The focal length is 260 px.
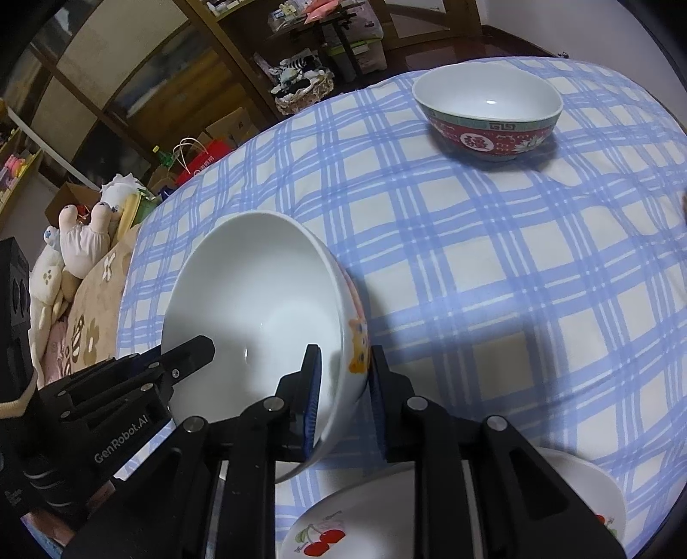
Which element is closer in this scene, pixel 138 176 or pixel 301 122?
pixel 301 122

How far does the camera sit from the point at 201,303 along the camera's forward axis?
0.527 ft

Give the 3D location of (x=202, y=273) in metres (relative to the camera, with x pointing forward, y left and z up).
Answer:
(0.155, 0.091, 0.008)

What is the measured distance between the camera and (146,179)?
1.15 m

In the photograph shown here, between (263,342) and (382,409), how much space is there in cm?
11.3

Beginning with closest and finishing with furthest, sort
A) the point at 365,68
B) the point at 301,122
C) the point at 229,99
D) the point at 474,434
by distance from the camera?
the point at 474,434, the point at 301,122, the point at 229,99, the point at 365,68

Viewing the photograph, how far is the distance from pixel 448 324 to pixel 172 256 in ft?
1.05

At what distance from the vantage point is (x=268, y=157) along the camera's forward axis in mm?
262

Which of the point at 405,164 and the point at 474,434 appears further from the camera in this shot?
the point at 405,164

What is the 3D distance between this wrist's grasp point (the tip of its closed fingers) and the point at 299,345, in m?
0.04

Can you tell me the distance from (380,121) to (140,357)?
0.903 feet

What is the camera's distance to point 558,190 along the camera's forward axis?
0.12 metres

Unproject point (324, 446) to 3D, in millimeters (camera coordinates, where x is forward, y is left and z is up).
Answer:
(90, 7, -63)

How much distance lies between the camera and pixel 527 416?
9.5cm

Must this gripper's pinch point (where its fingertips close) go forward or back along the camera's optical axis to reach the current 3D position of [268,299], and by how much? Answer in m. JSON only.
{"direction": "forward", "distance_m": 0.040}

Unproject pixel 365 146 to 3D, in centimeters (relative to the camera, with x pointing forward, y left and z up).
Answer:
(20.8, -2.0, 12.1)

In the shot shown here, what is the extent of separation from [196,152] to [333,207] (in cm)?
91.0

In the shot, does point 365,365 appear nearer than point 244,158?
Yes

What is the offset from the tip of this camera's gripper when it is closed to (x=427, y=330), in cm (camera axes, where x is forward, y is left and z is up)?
(0.5, -4.4, 1.3)

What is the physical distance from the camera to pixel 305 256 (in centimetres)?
13.9

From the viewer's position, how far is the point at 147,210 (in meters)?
0.65

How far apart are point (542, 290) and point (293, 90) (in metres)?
1.15

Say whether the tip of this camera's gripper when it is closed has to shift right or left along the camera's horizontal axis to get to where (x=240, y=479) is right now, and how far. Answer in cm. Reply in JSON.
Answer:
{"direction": "left", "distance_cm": 2.5}

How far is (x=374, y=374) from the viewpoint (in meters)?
0.10

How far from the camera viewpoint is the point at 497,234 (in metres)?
0.13

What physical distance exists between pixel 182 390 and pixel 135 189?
3.130 ft

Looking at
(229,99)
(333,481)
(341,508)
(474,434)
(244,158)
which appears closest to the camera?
(474,434)
